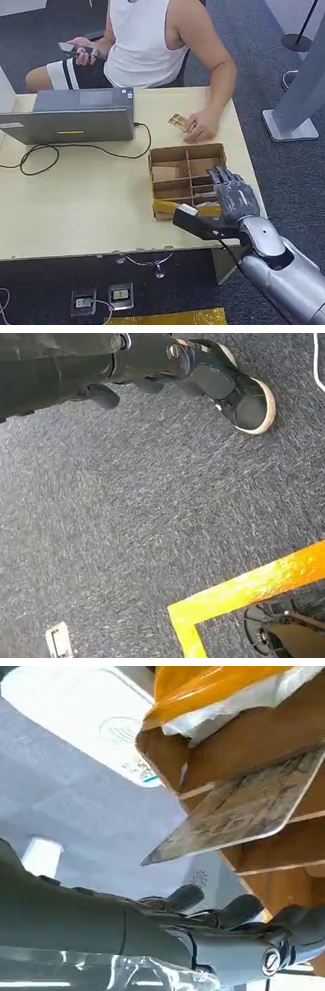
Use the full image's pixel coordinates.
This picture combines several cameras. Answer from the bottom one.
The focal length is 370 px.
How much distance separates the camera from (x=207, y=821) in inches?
4.79

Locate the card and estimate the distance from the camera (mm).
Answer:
(245,802), 116 mm

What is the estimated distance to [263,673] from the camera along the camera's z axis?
0.120 metres

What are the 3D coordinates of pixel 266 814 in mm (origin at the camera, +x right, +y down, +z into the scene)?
(28, -4, 97)

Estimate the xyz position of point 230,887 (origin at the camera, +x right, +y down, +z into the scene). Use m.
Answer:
(0.252, 0.219, 1.354)

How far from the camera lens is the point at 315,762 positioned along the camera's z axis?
0.359ft

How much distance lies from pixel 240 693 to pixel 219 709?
0.012 meters

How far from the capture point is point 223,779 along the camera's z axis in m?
0.150

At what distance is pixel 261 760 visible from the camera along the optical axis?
0.134 m

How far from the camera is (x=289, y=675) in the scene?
0.394 ft

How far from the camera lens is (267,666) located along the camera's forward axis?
4.63 inches

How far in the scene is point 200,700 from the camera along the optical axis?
14.1 cm
